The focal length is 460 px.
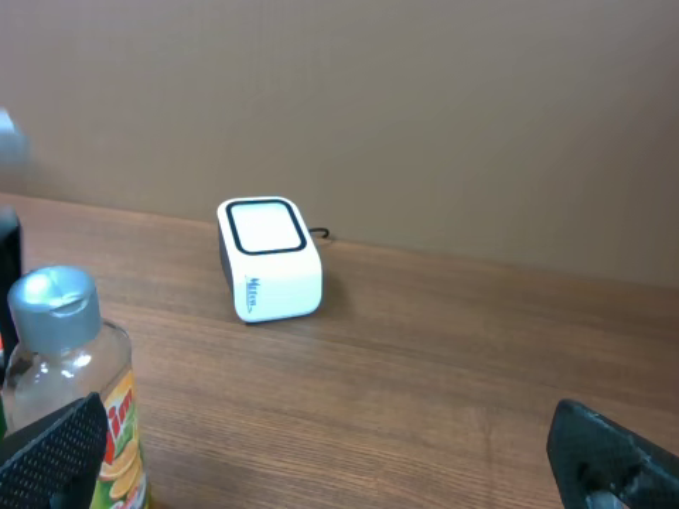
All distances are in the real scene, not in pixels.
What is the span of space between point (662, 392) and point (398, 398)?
0.796 feet

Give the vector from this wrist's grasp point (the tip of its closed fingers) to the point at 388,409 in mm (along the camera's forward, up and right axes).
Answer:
(266, -87, 41)

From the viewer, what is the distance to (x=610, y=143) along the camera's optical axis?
0.539m

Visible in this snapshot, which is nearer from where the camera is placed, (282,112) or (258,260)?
(258,260)

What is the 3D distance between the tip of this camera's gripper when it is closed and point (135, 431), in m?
0.170

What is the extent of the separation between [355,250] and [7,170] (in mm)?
557

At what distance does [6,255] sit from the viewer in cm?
18.5

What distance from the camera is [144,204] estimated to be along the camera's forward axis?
680 millimetres

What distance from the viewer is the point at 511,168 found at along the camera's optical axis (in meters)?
0.570

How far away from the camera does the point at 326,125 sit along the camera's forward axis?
0.585 meters

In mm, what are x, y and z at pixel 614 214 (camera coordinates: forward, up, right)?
(573, 50, 340)

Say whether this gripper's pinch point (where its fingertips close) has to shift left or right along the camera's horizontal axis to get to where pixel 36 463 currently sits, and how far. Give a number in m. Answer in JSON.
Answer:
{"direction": "left", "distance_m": 0.046}

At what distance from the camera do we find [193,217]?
2.213 ft

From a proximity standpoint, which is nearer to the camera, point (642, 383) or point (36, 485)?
point (36, 485)

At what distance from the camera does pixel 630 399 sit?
399mm

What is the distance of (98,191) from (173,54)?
24.6 cm

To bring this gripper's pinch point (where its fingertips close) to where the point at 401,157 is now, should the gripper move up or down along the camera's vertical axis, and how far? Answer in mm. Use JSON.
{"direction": "up", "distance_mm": 158}

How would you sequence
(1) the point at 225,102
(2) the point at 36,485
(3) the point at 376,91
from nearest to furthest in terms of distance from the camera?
1. (2) the point at 36,485
2. (3) the point at 376,91
3. (1) the point at 225,102

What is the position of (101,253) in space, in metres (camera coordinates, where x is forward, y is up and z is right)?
(0.551, 0.001, -0.291)

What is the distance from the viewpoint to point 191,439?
12.46 inches

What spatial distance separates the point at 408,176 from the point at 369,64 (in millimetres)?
145

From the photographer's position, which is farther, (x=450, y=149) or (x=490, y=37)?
(x=450, y=149)

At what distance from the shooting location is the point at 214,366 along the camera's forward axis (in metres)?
0.386

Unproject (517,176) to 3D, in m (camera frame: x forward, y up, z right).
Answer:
(0.573, 0.097, 0.220)

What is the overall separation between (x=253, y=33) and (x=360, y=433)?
1.541 feet

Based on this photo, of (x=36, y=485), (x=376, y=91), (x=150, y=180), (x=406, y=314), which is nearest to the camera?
(x=36, y=485)

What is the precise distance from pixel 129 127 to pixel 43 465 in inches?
25.44
